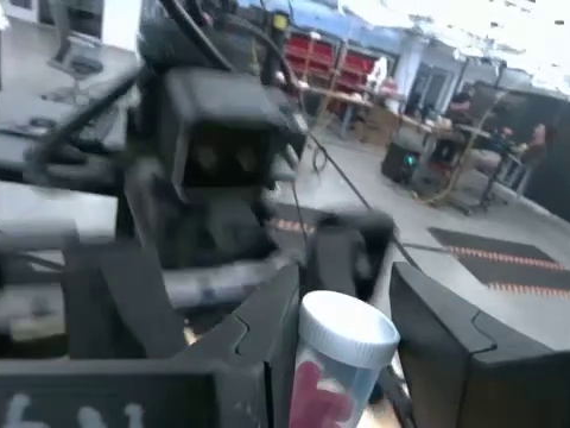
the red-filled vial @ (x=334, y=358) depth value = 0.1 m
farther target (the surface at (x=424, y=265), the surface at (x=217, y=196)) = the surface at (x=424, y=265)
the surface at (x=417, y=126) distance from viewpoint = 5.4 m
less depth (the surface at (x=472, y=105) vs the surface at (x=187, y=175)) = the surface at (x=187, y=175)
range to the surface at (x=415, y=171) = 5.4 m
